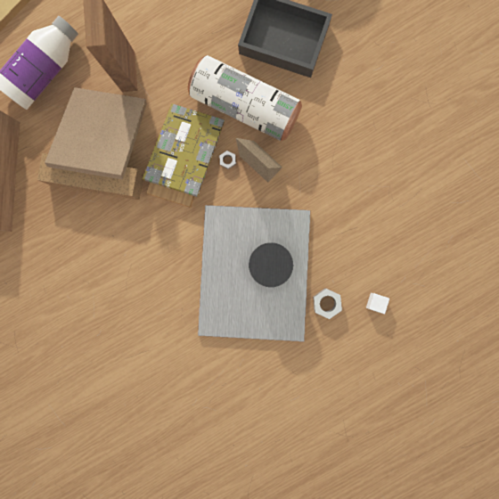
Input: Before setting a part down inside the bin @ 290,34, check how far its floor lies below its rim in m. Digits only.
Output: 0.02
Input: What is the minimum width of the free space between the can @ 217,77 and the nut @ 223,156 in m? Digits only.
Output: 0.04
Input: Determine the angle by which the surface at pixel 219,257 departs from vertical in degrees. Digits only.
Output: 90
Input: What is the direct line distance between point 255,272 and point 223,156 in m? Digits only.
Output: 0.16
